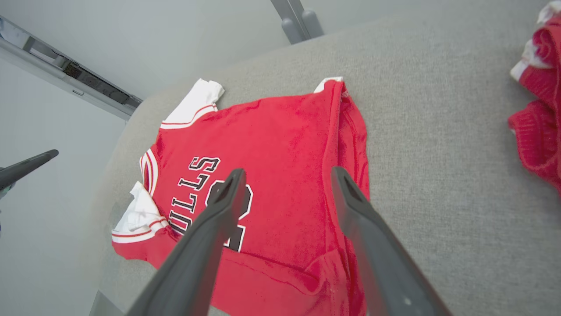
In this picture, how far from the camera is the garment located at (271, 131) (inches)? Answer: Roughly 11.5 in.
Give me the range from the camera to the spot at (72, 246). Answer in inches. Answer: 32.7 in or so.
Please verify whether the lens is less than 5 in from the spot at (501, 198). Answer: Nope
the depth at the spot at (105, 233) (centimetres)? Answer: About 45.7 cm from the camera.
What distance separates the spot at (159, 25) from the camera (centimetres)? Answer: Around 74.9 cm.
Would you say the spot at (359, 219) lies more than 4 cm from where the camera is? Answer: Yep
